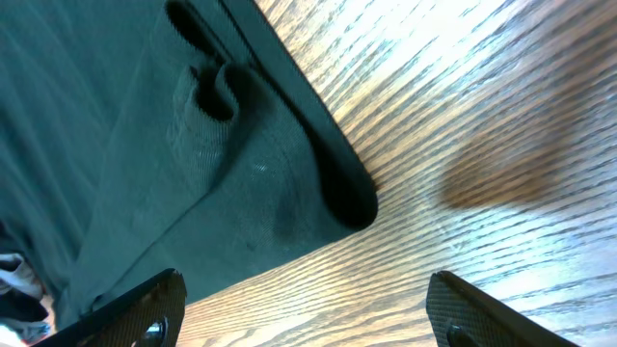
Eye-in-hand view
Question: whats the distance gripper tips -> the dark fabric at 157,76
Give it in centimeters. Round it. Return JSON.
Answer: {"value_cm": 12}

